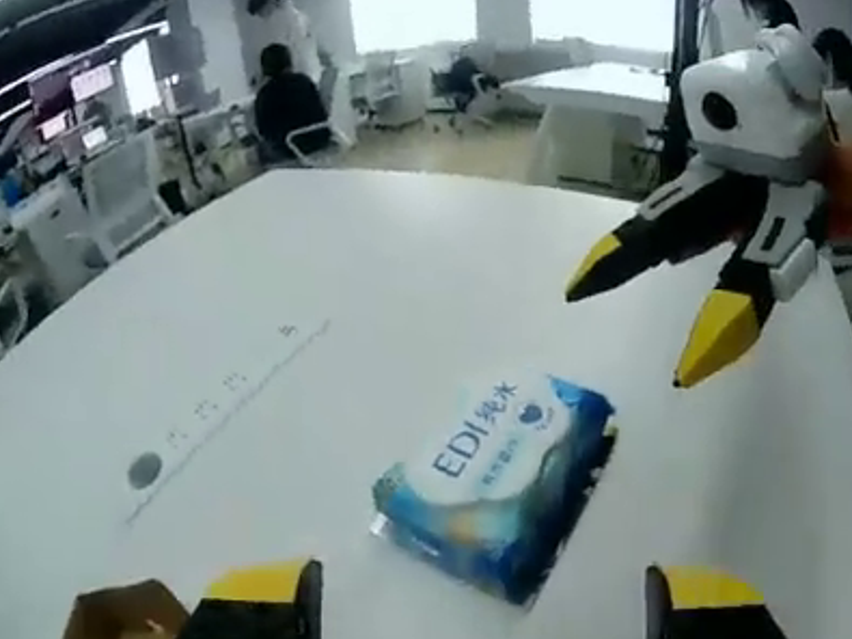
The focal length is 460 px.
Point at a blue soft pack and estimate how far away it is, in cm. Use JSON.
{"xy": [484, 501], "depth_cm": 23.8}
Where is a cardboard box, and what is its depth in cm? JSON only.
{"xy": [130, 620], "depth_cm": 19.5}
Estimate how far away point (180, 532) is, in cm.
28.7
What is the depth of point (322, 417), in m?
0.371
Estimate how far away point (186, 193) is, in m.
2.935
